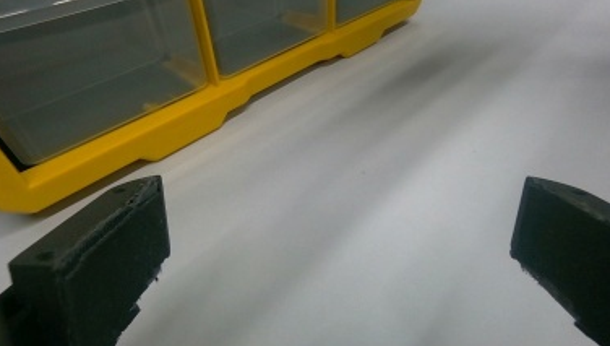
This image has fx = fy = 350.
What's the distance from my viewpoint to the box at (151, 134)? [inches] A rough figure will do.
8 in.
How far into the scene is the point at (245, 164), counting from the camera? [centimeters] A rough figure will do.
22 cm.
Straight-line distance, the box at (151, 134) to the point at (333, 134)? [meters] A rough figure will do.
0.12 m.
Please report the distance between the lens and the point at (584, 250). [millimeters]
63 mm.
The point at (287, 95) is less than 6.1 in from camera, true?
No.
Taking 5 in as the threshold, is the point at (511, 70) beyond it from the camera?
Yes.
